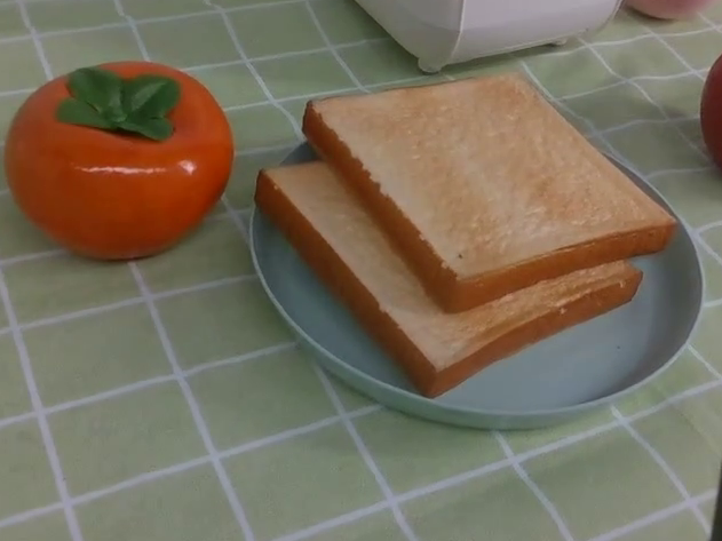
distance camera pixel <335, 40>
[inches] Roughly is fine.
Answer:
I'd say 22 inches.
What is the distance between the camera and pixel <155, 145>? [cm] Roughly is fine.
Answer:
That's 39 centimeters.
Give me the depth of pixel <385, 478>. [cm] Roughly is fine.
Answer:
It's roughly 35 centimeters from the lens.
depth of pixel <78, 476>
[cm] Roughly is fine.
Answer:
34 centimeters.
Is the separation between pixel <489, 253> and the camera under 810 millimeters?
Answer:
yes
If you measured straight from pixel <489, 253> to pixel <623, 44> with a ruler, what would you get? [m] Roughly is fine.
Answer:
Roughly 0.27 meters in a straight line.
